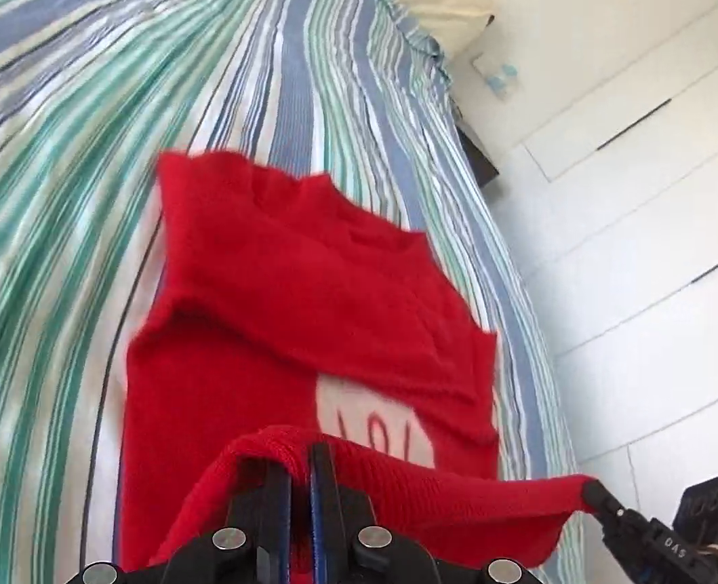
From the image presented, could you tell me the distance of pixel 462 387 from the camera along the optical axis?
389 mm

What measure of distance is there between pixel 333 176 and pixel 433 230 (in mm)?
195

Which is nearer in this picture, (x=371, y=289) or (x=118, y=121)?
(x=118, y=121)

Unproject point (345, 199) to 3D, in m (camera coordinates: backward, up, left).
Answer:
(-0.407, 0.092, 0.012)

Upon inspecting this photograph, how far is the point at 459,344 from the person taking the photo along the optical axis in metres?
0.42

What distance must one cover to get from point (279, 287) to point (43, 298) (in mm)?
145

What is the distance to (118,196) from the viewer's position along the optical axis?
226mm

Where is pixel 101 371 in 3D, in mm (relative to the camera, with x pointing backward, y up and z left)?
(-170, -36, 122)

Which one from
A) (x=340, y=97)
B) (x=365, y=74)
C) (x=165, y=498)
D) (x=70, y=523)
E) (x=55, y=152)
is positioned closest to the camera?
(x=70, y=523)

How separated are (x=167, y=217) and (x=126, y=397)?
11.8 cm

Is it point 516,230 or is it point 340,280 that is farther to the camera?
point 516,230

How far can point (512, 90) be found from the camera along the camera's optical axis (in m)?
1.76

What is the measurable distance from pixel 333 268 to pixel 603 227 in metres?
1.52

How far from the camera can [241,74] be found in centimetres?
43.7

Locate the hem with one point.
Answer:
(471, 501)

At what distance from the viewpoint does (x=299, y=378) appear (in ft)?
0.82

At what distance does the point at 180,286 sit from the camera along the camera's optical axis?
20.7 cm

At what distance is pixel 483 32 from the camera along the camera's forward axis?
155.3 cm

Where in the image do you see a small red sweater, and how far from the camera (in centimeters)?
(302, 304), 27.4 centimeters
